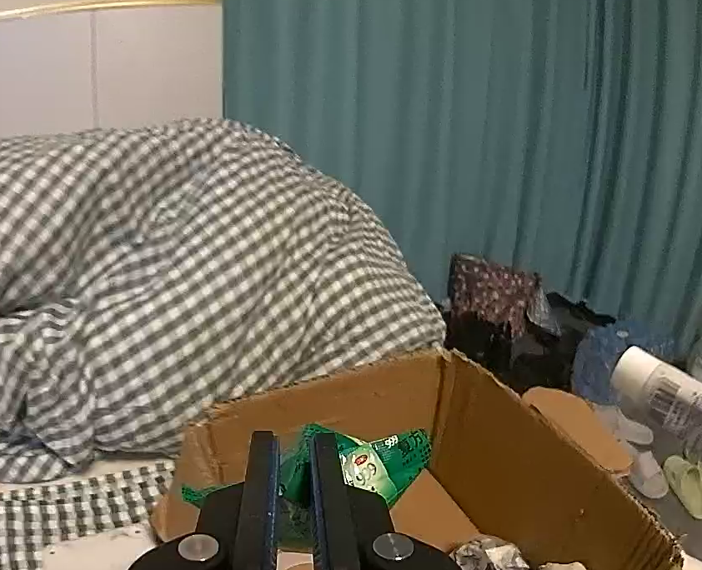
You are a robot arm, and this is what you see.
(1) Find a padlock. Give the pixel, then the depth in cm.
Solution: This image doesn't seem to have a padlock in it.
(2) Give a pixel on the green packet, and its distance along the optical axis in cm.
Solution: [378, 464], 14.3 centimetres
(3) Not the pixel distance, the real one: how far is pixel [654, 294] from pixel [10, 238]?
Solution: about 224.9 centimetres
